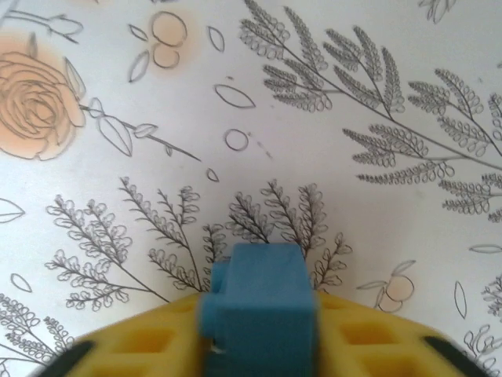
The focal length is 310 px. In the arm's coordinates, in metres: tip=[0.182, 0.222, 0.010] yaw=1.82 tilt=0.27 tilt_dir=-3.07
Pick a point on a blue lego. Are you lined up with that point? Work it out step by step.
Blue lego: at (259, 310)
Where the gripper would land: (257, 305)
Error right in the image ≈ -0.001 m
Error up in the image ≈ 0.016 m
Image right, in the arm's axes = (cos(yaw), sin(yaw)) = (cos(1.82), sin(1.82)) = (-0.247, 0.969)
Image up, in the arm's axes = (-sin(yaw), cos(yaw)) = (-0.969, -0.247)
Move = error right · image right + error up · image up = -0.001 · (-0.247, 0.969) + 0.016 · (-0.969, -0.247) = (-0.015, -0.005) m
Goal = tip + move = (0.182, 0.222) + (-0.015, -0.005) = (0.167, 0.217) m
Distance to move = √((-0.015)² + (-0.005)²) = 0.016 m
Lined up (within 0.02 m)? 0.016 < 0.02, so yes
